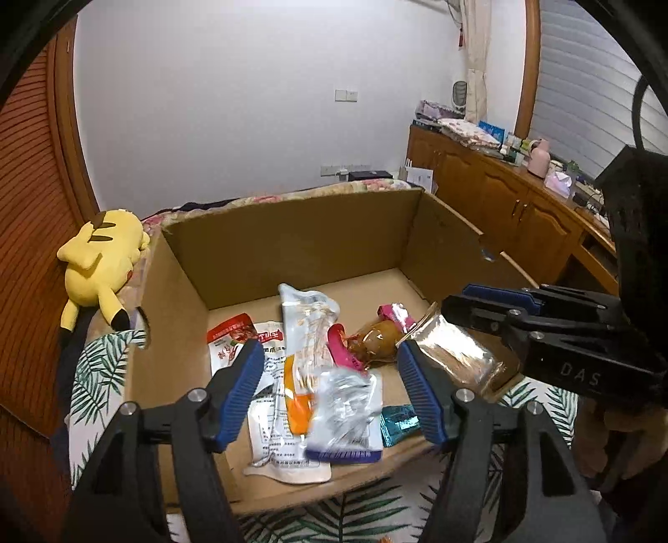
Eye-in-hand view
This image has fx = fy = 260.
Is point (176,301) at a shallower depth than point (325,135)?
yes
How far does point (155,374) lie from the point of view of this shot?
about 0.4 feet
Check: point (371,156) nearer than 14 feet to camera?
yes
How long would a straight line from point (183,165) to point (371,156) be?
about 4.8 feet
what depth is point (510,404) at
about 0.7 feet
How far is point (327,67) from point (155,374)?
about 6.3 feet
